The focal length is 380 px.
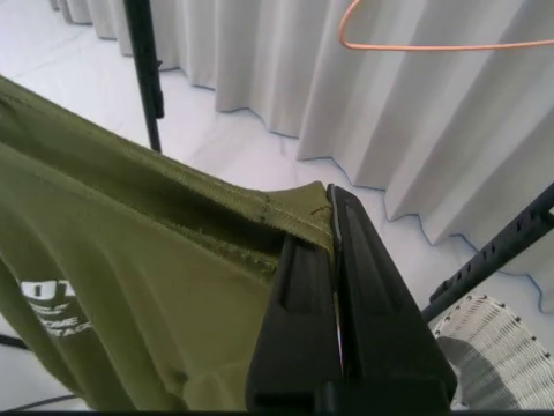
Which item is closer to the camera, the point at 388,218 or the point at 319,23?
the point at 319,23

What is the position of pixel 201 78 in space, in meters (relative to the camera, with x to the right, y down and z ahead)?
(-0.331, -0.568, 1.634)

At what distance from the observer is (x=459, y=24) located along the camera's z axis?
3.024 ft

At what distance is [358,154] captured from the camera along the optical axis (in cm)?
134.8

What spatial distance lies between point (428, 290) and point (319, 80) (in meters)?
0.790

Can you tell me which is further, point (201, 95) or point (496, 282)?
point (201, 95)

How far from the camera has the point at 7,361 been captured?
36.69 inches

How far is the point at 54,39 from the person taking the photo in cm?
172.9

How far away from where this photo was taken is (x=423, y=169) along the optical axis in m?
1.185

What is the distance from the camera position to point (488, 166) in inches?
41.88

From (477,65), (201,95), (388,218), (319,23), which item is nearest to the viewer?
(477,65)

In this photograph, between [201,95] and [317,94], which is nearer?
[317,94]

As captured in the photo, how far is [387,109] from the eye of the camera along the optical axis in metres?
1.163

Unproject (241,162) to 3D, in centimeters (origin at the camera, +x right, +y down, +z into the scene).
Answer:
(-13.7, -17.8, 144.9)

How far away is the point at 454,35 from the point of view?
3.104 feet

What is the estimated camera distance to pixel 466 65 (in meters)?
0.955

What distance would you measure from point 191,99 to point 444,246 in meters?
1.195

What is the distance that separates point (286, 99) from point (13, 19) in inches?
55.78

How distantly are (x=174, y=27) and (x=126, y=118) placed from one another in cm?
44.1

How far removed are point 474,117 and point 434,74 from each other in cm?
16.7

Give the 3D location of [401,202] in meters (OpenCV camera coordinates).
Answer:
(0.441, -0.020, 1.310)

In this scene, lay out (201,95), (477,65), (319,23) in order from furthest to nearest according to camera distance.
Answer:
1. (201,95)
2. (319,23)
3. (477,65)

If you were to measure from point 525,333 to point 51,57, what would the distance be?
197.4 cm
